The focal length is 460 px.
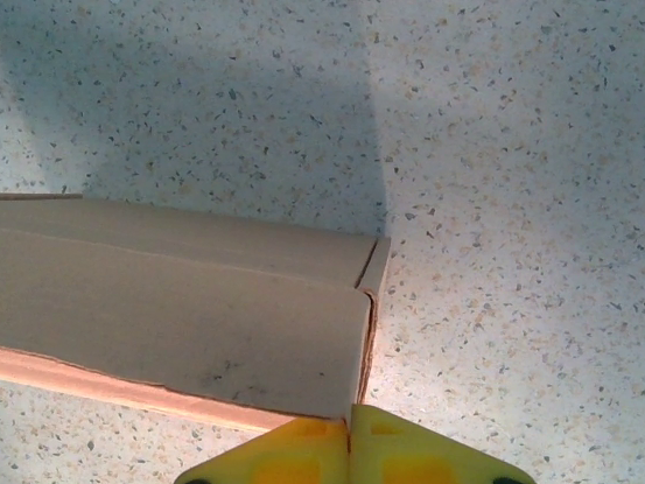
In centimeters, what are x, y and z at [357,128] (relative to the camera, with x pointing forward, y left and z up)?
(20.4, -1.6, 5.0)

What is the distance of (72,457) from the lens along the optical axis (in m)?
0.240

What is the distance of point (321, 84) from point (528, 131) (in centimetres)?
9.2

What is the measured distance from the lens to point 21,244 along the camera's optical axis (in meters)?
0.127

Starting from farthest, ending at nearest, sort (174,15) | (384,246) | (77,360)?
(174,15), (384,246), (77,360)

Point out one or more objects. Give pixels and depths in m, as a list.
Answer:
- box (168, 315): 0.105 m

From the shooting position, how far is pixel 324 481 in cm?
6.3

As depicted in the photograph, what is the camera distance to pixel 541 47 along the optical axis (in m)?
0.189

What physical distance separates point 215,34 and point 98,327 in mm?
158

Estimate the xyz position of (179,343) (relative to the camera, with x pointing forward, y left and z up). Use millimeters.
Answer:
(98, 31, -22)

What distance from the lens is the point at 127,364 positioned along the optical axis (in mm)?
92

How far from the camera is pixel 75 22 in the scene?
223mm

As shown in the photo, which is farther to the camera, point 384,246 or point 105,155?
point 105,155

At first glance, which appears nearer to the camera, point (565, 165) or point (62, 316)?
point (62, 316)

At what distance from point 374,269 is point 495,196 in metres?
0.082

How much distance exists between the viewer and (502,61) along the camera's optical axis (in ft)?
0.628

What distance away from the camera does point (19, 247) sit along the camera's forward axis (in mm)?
126

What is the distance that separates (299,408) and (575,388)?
0.539 feet
